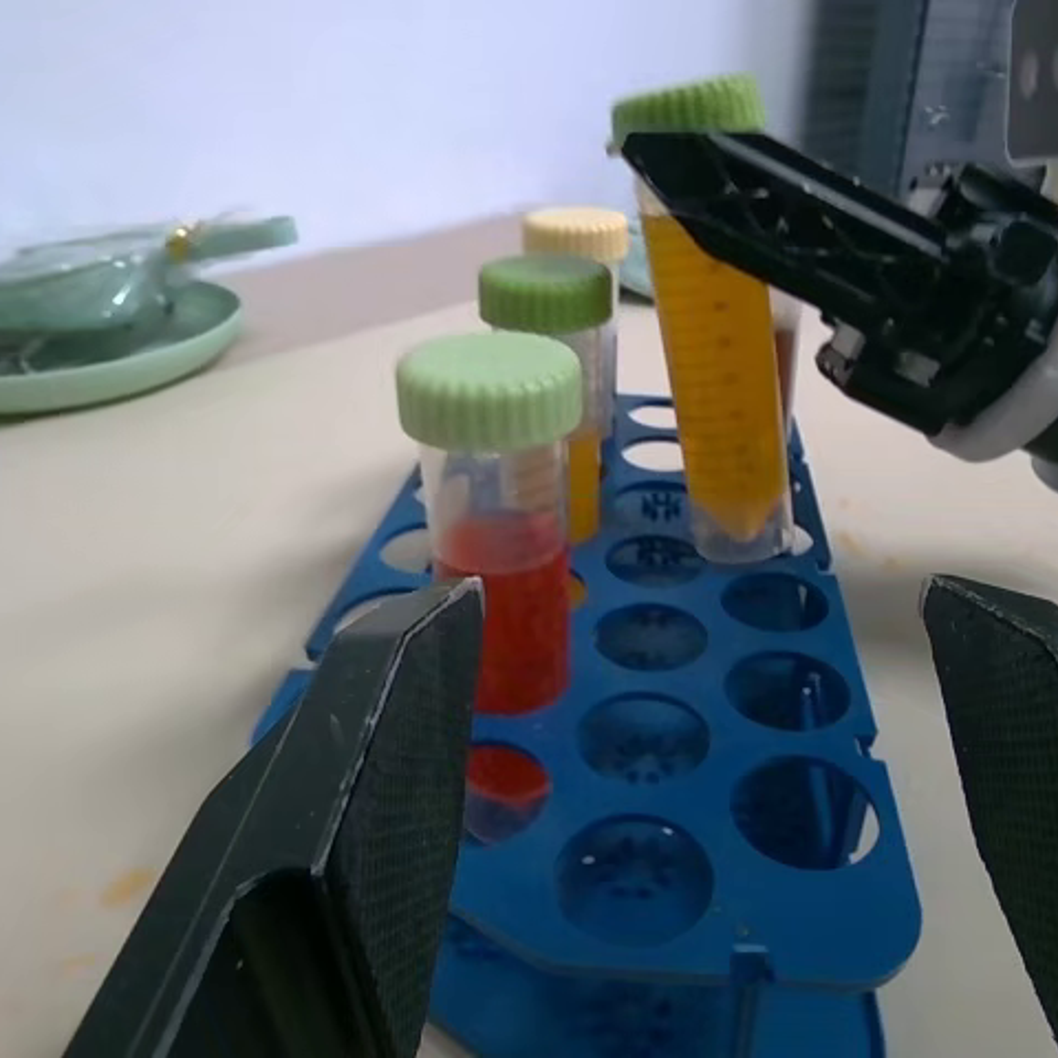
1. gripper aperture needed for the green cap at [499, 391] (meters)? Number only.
0.033
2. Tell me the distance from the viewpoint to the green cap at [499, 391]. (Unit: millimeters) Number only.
150
